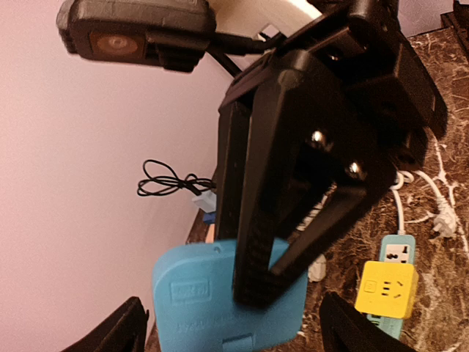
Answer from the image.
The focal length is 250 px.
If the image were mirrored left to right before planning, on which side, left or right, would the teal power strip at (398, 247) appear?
left
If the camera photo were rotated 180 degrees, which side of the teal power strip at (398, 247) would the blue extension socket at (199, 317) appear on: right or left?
right
